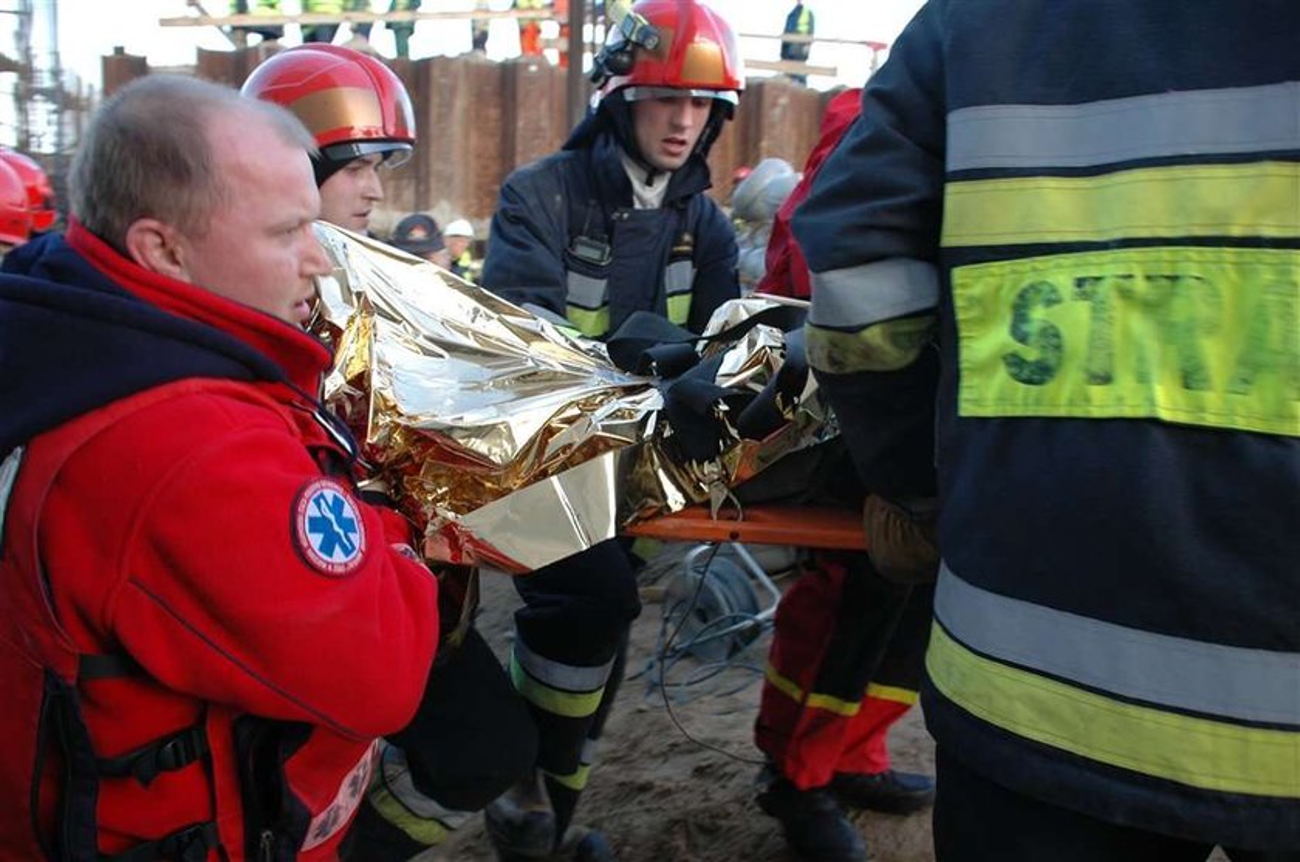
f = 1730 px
> Any idea how wide the black rubber boot at (811,820) is?
0.11 m
> How far is the red helmet at (339,99) located from the gold emergency blanket at (517,413)?
0.84 m
